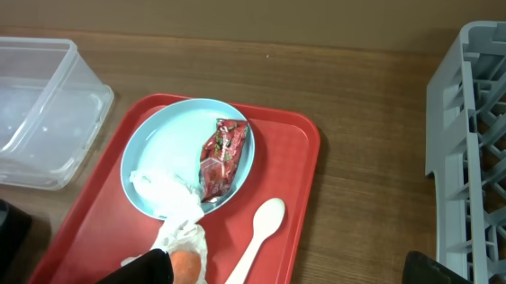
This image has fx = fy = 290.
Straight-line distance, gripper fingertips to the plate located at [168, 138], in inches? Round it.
15 in.
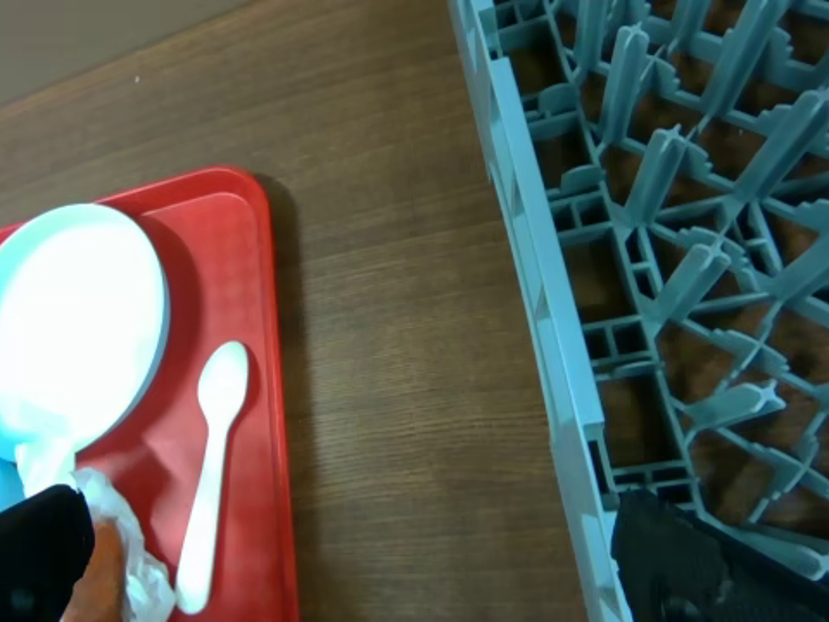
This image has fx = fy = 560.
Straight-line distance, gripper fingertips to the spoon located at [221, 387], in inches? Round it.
10 in.
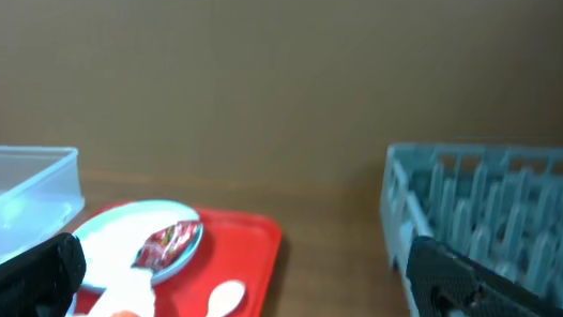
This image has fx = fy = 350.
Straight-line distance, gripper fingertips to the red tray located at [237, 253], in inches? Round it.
15 in.
